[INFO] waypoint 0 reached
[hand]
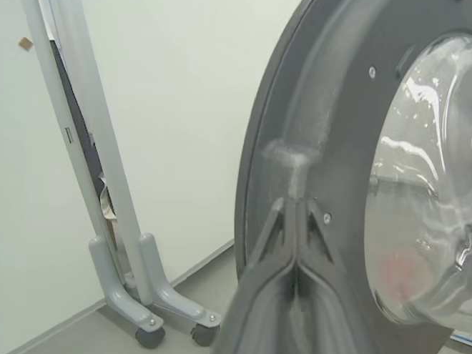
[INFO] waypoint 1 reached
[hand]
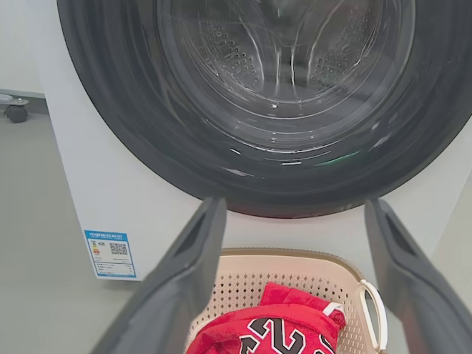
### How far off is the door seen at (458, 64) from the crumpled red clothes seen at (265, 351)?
16.7 inches.

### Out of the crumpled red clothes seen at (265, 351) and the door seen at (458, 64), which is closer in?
The door.

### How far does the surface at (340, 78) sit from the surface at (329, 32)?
2.4 inches.

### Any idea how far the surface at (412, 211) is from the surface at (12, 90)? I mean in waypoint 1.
46.4 inches.

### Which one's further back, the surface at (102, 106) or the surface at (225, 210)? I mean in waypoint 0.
The surface at (225, 210).

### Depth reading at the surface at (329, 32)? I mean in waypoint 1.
16.6 inches.

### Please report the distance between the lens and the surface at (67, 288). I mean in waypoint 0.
36.3 inches.

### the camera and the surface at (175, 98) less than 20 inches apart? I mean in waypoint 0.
No.

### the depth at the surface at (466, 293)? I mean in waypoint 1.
25.6 inches.

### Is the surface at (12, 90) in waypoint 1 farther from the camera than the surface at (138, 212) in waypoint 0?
Yes.

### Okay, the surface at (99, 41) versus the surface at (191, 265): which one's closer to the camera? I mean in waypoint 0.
The surface at (99, 41).

